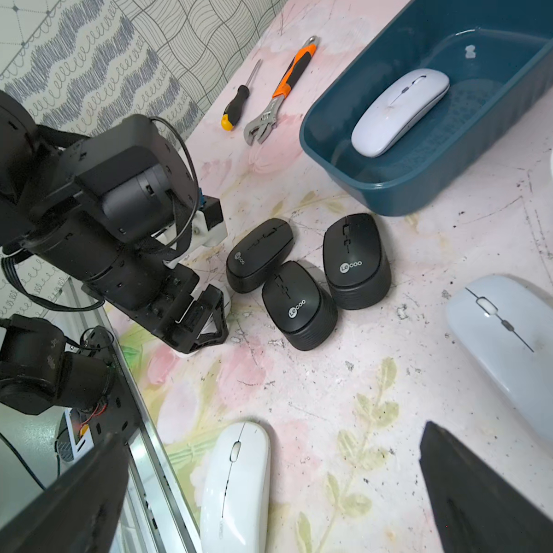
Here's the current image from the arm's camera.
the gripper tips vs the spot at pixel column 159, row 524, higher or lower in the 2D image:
higher
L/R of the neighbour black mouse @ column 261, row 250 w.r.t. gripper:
left
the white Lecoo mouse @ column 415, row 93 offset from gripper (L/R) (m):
right 0.15
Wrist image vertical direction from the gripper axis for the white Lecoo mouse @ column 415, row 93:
up
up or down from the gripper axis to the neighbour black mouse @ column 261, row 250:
down
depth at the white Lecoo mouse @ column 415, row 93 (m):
0.33
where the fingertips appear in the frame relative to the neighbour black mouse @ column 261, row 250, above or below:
below
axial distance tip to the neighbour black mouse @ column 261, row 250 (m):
0.27
